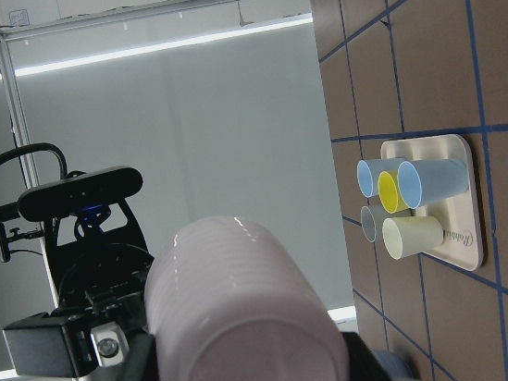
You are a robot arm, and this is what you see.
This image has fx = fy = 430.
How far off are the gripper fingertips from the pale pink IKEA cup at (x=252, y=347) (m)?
about 0.039 m
